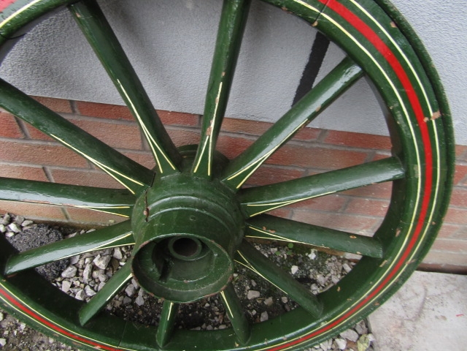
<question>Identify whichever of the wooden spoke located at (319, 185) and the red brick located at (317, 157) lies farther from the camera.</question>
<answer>The red brick</answer>
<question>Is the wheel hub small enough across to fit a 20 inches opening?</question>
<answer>Yes</answer>
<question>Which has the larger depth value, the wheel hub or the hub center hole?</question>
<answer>The hub center hole</answer>
